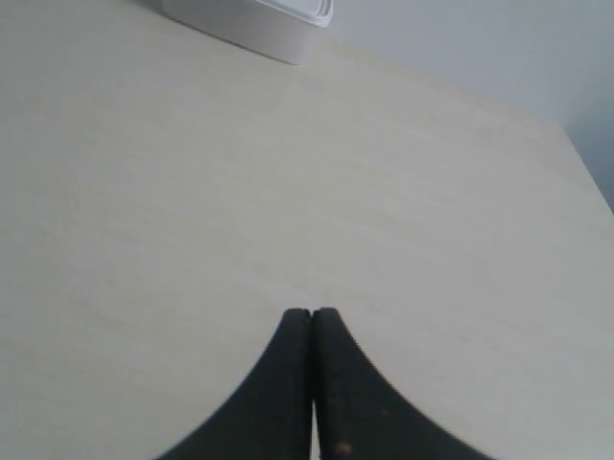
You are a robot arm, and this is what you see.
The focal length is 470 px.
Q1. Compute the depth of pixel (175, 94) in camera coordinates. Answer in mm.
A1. 432 mm or so.

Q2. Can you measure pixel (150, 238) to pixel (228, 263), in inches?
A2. I get 2.1 in.

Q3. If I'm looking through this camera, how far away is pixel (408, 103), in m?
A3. Pixel (408, 103) sits about 0.602 m away.

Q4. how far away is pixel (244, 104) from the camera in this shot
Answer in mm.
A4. Its depth is about 462 mm.

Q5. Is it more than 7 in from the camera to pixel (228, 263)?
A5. yes

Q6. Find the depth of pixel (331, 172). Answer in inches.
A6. I'd estimate 17.1 in.

